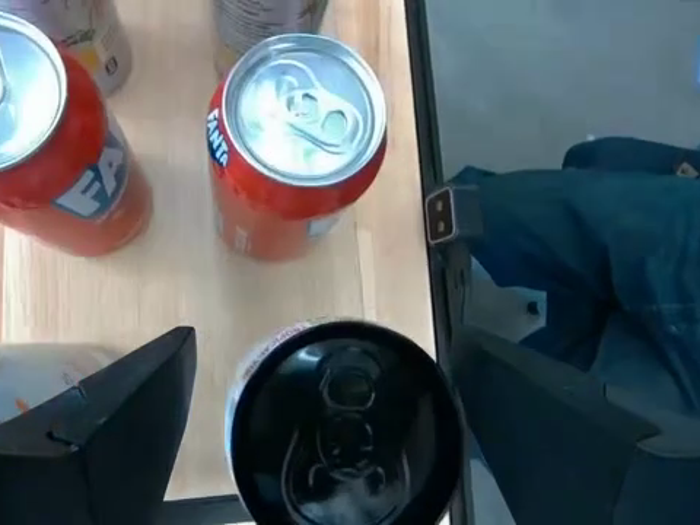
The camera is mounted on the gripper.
Q: If I wanted my jaws lined up with the white can @ [89, 29], how far would I slide sideways (millimeters)? No need to be exact. Positive means right.
A: -103
Q: Need the left-right offset of the black-topped can @ [343, 425] wrt the fingertips. Use millimeters. No need to be exact. Use signs: + is right.
A: 3
Q: How far ahead along the tool axis is the white can @ [89, 29] from the TCP (millimeters)? No need to be exact.
A: 149
